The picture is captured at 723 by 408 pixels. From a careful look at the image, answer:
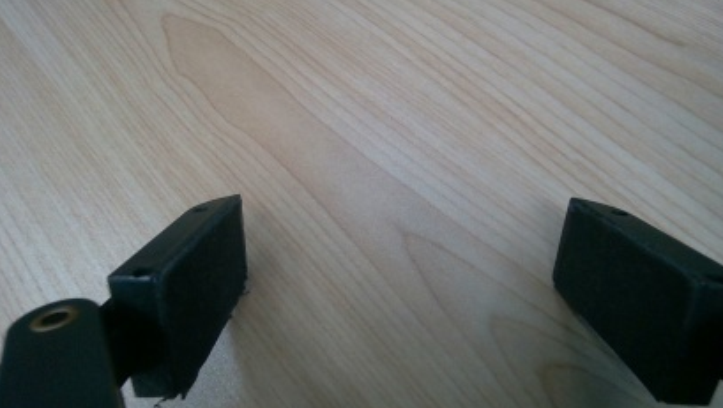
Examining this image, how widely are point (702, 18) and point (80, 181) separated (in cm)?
22.9

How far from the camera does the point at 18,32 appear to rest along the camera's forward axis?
0.147 meters

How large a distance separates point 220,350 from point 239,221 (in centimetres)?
3.4

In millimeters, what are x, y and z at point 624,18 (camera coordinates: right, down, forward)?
(102, -72, 148)

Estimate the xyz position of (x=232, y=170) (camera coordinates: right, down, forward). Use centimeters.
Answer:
(-4.0, -1.0, 11.8)

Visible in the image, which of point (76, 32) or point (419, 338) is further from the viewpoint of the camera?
point (76, 32)

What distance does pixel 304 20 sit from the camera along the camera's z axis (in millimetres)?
148

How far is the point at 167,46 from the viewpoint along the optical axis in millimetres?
143

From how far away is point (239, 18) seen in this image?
0.149 meters

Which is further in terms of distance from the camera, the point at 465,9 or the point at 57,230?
the point at 465,9

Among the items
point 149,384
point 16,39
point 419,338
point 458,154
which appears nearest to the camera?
point 149,384

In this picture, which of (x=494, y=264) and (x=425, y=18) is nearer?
(x=494, y=264)

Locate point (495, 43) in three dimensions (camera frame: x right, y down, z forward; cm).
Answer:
(5.0, -6.0, 14.2)

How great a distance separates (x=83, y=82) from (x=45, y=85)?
0.043 feet

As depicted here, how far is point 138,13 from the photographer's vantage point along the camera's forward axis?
15.1 centimetres

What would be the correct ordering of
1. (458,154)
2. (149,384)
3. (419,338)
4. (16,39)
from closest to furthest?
(149,384)
(419,338)
(458,154)
(16,39)

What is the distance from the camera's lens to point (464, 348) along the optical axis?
0.095 m

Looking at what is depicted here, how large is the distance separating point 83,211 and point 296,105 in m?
0.071

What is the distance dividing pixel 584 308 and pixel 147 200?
11.8cm

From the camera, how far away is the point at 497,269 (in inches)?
4.08

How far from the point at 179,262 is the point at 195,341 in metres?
0.016

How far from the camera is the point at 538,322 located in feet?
0.321

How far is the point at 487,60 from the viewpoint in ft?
0.453
